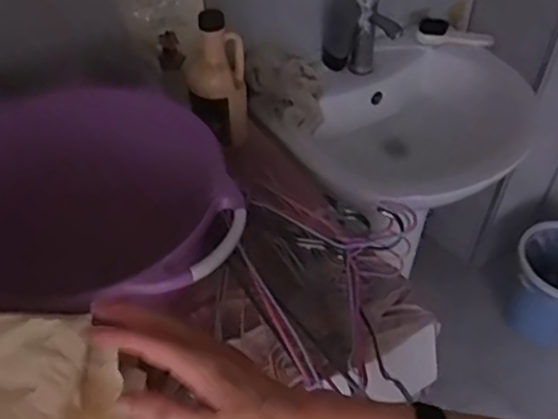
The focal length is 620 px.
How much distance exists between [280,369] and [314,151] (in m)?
0.47

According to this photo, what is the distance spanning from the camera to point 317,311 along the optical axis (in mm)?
756

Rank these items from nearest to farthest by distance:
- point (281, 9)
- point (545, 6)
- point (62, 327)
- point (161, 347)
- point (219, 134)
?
point (161, 347), point (62, 327), point (219, 134), point (281, 9), point (545, 6)

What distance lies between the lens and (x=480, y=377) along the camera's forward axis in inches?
63.32

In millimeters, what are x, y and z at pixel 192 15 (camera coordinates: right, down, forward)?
(-141, -312, 1011)

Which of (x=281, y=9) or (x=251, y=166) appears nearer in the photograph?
(x=251, y=166)

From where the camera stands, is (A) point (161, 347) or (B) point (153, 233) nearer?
(A) point (161, 347)

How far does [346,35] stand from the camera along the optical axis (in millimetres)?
1222

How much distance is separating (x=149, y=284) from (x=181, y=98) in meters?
0.44

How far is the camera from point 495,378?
5.357ft

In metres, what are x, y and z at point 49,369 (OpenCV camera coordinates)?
(-0.189, 0.132, 0.495)

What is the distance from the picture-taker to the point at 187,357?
413 millimetres

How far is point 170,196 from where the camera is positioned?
800 mm

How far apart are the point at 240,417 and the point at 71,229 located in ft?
1.58

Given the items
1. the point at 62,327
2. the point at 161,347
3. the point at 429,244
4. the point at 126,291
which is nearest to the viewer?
the point at 161,347

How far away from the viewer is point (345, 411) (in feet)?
1.39

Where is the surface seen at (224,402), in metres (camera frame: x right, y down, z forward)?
(-0.037, 0.129, 0.405)

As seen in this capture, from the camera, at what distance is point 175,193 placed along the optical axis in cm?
79.7

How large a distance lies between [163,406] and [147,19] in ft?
2.41

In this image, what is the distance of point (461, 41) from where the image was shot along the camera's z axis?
4.372 ft

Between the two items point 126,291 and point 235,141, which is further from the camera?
point 235,141

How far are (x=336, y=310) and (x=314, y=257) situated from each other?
8.1cm

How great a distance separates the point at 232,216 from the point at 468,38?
0.88m
